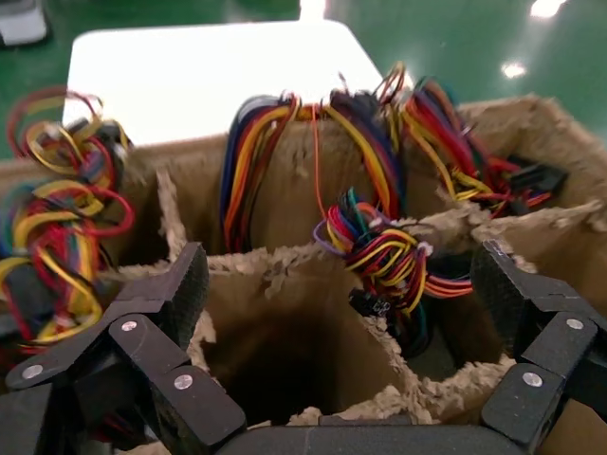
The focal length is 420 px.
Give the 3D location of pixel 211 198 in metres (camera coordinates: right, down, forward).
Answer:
(-0.060, -0.019, 0.275)

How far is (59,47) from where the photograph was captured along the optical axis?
6.098ft

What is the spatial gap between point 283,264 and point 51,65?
200.6 centimetres

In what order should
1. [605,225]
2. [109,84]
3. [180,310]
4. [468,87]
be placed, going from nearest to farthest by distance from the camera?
1. [180,310]
2. [605,225]
3. [109,84]
4. [468,87]

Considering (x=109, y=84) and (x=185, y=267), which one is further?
(x=109, y=84)

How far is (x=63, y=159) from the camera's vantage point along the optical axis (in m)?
0.22

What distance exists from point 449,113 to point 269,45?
25.53 inches

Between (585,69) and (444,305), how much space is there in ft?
7.40

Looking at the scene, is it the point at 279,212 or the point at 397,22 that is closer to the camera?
the point at 279,212

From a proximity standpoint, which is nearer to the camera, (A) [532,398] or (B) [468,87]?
(A) [532,398]

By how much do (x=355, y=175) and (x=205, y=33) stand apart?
683 mm

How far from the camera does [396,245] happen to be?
214 millimetres

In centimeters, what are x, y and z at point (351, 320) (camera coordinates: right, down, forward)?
(2.6, 5.1, 22.7)

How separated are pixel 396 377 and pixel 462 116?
19.2cm

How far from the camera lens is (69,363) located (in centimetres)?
8.9

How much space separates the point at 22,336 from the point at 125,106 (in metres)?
0.56

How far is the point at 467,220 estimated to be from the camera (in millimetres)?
250

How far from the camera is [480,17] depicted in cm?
225.4

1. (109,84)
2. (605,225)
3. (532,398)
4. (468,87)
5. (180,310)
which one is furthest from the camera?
(468,87)

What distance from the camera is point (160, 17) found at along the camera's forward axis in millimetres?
2093

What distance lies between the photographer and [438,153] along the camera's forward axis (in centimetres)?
27.4

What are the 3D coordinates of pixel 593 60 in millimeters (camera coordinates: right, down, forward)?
(1450, -838, 2032)

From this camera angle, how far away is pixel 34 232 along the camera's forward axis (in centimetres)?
17.4
